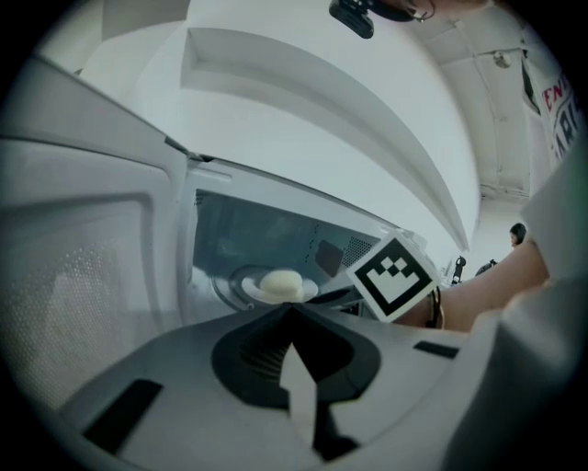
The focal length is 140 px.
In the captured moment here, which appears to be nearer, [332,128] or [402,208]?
[332,128]

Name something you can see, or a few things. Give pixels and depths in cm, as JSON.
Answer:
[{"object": "food", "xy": [282, 282], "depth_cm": 25.1}]

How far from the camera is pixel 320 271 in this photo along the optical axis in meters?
0.370

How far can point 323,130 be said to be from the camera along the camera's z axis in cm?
46.0

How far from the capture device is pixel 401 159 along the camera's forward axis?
634 mm

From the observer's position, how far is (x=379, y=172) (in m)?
0.596

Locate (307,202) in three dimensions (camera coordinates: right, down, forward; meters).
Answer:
(0.015, -0.038, 0.156)

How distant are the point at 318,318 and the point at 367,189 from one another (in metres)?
0.672

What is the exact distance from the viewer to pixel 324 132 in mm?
464

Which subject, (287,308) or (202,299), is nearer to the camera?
(287,308)

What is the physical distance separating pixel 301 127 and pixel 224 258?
0.516 m

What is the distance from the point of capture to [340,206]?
173 mm

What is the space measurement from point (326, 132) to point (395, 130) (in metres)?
0.344

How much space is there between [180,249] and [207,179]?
7.7cm

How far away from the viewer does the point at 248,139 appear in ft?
1.281

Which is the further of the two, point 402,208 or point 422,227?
point 422,227

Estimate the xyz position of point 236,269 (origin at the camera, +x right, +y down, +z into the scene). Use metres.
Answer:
(-0.143, 0.085, 0.326)

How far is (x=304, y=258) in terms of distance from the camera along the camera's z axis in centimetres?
45.0
